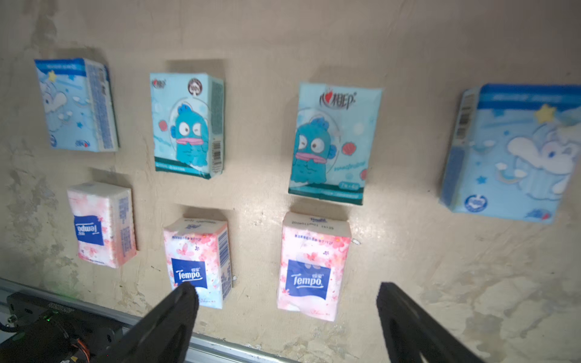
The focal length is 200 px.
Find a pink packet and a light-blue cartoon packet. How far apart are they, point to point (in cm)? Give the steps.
Pink packet: pixel (315, 238), depth ≈ 15.5 cm
Light-blue cartoon packet: pixel (337, 111), depth ≈ 13.1 cm
Offset across the image ≈ 8.3 cm
Depth offset = 15.5 − 13.1 = 2.4 cm
Total distance = √(offset across the image² + depth offset²) = √(8.3² + 2.4²) = 8.6 cm
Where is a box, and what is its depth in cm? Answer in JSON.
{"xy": [513, 155], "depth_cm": 11.6}
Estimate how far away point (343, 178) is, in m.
0.14
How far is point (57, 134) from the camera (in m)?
0.18
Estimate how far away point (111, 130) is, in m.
0.20
